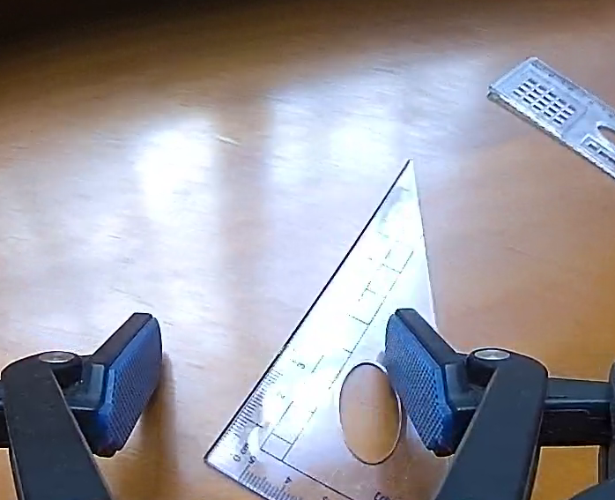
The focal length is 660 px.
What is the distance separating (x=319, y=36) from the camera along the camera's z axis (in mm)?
254

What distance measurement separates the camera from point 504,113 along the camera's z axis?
234 millimetres

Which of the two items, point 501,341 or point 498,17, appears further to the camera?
point 498,17

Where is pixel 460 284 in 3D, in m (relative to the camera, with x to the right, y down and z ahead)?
(0.044, 0.010, 0.188)

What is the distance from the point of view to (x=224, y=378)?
0.168 m

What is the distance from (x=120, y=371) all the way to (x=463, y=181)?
13.8cm

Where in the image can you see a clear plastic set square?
[351, 342]

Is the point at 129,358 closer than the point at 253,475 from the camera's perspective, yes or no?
Yes

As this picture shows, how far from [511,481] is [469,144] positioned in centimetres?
16.8

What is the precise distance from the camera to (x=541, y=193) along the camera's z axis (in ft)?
0.693

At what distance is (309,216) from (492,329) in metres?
0.064

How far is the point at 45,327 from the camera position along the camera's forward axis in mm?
173

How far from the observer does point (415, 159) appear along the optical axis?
217 mm

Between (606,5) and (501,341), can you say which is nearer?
(501,341)

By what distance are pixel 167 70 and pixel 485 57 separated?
0.416 ft

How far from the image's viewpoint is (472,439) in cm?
8.1

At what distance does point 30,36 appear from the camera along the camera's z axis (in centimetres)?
24.9

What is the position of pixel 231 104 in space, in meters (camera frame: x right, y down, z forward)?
(-0.027, -0.051, 0.229)
